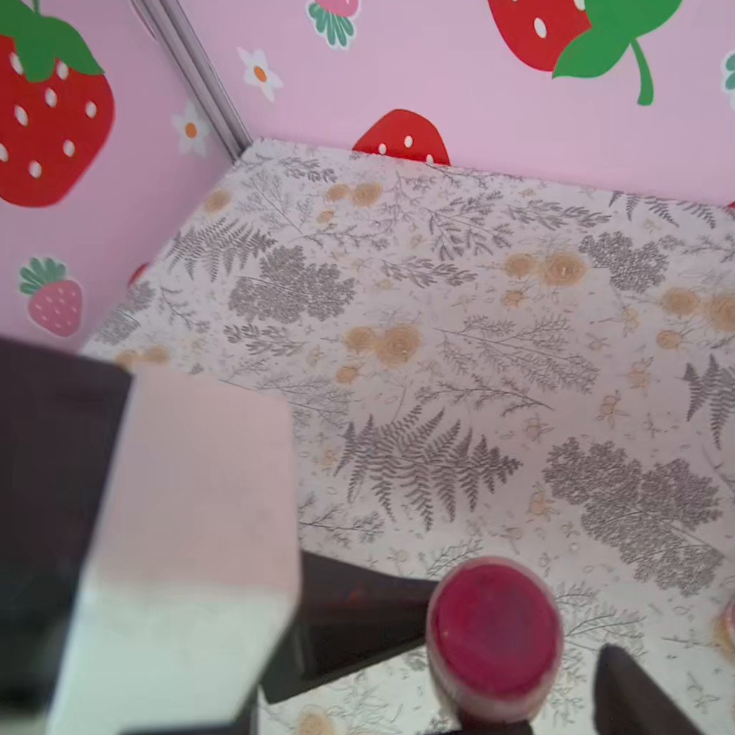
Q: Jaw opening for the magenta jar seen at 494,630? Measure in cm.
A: 3.1 centimeters
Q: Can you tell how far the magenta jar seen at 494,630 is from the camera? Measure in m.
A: 0.107 meters
